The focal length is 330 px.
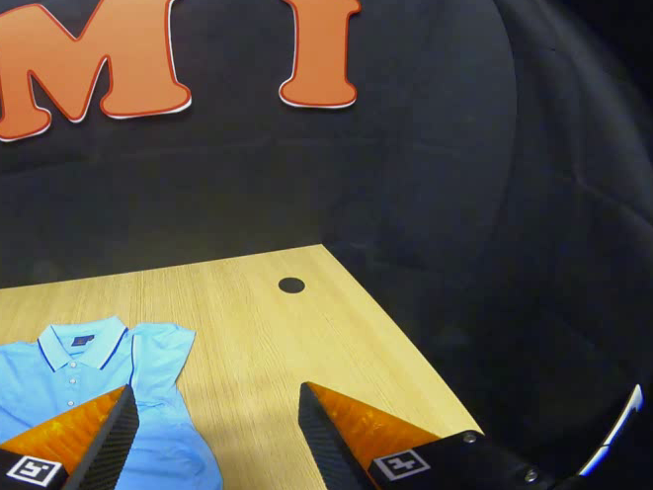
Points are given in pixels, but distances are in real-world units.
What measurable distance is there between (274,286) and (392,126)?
46.4cm

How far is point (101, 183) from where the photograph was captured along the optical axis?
0.442 metres

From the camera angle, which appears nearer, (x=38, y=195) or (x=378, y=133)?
(x=38, y=195)

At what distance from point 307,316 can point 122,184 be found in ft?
1.406

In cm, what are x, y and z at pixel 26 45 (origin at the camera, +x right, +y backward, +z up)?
(-40.1, -22.3, 37.5)

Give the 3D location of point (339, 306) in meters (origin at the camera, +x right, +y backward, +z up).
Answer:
(0.028, -0.588, -0.128)

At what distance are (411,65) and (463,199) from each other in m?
0.348

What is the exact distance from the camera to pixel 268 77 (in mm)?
473

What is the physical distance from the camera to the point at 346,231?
2.608ft

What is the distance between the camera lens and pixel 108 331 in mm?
403

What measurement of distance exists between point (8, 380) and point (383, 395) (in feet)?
1.853

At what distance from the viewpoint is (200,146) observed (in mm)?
497

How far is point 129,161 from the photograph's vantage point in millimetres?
448

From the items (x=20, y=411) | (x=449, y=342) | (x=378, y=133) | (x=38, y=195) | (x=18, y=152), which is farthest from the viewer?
(x=449, y=342)

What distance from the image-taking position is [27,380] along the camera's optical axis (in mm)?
264

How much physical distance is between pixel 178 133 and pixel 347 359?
1.635ft

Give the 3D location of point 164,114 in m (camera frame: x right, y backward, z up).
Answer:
(-0.244, -0.429, 0.250)

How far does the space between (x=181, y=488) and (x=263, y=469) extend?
0.097 metres

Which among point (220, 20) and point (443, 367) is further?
point (443, 367)

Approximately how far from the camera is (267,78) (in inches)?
18.66

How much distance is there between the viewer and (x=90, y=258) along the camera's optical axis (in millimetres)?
513

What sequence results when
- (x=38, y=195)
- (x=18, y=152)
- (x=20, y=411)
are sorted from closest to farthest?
(x=20, y=411)
(x=18, y=152)
(x=38, y=195)
